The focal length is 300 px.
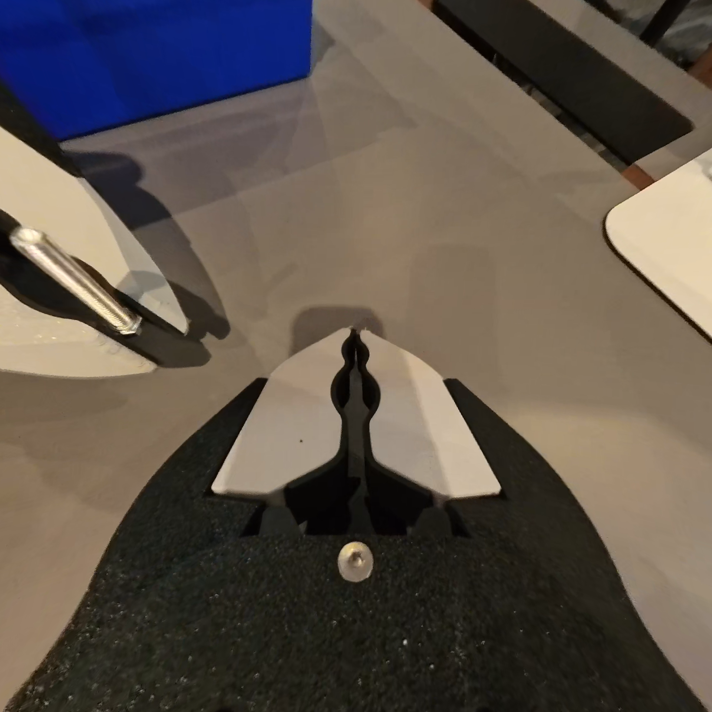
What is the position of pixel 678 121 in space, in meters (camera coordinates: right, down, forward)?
(0.277, -0.201, 0.256)

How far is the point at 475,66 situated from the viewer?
25.9 cm

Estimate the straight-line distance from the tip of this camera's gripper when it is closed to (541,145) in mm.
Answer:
225

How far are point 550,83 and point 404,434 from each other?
1.156ft

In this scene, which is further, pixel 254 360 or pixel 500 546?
pixel 254 360

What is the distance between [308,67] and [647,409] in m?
0.319

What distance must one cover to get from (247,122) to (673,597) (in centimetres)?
35.3

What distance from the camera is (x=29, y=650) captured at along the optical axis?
0.348 feet

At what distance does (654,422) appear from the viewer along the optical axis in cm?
15.8

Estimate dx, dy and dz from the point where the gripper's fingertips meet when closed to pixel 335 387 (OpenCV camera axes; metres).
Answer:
(-0.007, 0.020, -0.049)

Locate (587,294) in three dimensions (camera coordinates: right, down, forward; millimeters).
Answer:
(142, -38, 184)

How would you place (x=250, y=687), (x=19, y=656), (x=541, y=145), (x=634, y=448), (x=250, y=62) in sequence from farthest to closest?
(x=541, y=145), (x=250, y=62), (x=634, y=448), (x=19, y=656), (x=250, y=687)

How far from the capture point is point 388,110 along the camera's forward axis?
22.8cm

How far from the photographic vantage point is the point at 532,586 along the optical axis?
0.150 feet

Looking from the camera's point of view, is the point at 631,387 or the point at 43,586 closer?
the point at 43,586

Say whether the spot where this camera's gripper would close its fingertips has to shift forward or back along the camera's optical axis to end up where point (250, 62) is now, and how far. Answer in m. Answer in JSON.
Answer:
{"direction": "forward", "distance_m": 0.061}

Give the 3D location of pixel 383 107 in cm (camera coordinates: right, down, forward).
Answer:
(2.1, -19.0, 22.9)

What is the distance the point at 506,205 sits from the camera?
20.4 centimetres

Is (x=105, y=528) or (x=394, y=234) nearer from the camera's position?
(x=105, y=528)

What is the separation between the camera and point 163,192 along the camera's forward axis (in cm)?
18.2

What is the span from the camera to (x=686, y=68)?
1.620 meters

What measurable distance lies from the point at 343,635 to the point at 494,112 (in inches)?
12.82

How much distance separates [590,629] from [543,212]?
0.234 metres

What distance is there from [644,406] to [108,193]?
32.8 cm

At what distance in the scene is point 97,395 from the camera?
0.138m

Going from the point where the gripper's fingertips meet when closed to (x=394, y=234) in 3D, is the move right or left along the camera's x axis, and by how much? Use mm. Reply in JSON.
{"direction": "right", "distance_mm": 24}

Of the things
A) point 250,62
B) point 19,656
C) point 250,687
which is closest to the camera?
point 250,687
